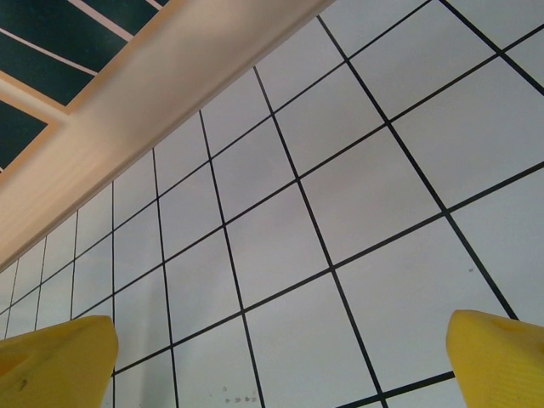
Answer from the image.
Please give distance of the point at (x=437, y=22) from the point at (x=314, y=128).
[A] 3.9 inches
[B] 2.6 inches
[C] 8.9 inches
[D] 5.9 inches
[D]
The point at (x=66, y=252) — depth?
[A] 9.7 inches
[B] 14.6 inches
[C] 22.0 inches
[C]
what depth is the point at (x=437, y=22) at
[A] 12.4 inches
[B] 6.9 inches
[A]
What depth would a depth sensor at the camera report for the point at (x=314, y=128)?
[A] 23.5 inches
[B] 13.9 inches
[B]
